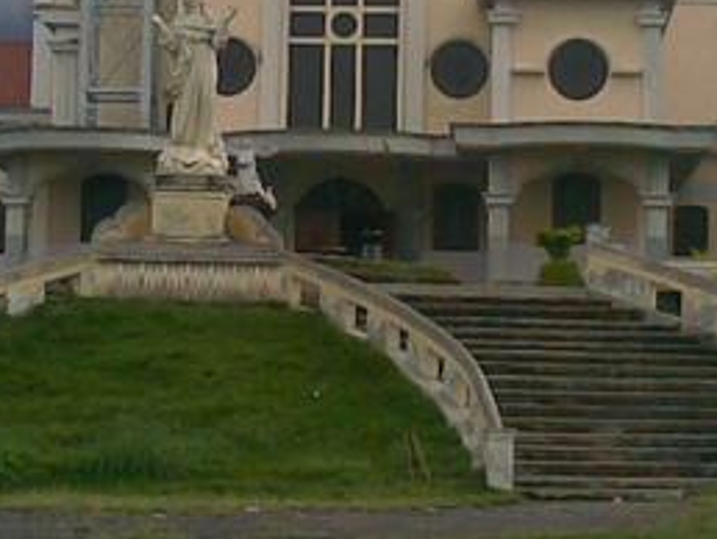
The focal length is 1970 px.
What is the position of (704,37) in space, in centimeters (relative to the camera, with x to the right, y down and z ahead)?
(731, -490, 4145)

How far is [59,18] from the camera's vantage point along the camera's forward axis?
42449mm

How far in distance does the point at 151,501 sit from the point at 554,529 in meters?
3.88

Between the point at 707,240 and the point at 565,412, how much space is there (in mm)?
19273

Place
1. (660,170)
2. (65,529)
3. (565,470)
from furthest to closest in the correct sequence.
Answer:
(660,170) > (565,470) > (65,529)

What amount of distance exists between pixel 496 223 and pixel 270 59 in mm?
5755

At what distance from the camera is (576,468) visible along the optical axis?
18653 mm

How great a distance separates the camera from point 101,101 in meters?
40.0

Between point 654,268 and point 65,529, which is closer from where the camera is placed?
point 65,529

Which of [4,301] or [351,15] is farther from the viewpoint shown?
[351,15]

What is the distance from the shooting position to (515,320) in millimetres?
24282

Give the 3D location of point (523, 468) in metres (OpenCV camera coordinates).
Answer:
(1.55, 1.85, 18.58)

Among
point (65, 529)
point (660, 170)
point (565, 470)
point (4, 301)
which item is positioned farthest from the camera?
point (660, 170)

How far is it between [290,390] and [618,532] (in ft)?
24.8

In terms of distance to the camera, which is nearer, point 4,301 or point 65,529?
point 65,529

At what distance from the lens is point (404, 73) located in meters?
38.2

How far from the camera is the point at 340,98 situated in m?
38.3

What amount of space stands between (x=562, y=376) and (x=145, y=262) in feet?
21.1

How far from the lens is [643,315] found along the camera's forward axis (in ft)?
81.2

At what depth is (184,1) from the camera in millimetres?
27735

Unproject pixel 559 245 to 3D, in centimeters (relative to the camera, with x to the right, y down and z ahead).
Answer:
(315, -37, 3081)

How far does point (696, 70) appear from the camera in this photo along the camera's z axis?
136ft

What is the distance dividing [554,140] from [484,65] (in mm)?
4050
